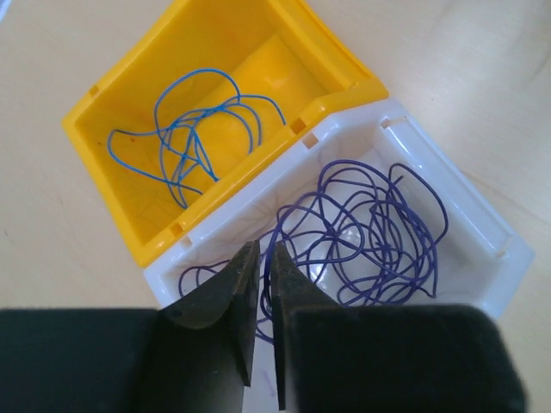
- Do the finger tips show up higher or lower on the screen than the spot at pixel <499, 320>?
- The finger tips are higher in the photo.
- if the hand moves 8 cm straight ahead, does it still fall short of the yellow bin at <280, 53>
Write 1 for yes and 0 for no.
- 1
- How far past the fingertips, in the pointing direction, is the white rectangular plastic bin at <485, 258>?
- Looks like 1.0 cm.
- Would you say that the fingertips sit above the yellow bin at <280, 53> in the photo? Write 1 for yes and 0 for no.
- 0.
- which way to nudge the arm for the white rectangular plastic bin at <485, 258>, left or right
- For the white rectangular plastic bin at <485, 258>, it's right.
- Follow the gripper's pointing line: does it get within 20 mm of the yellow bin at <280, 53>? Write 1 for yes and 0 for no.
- 1
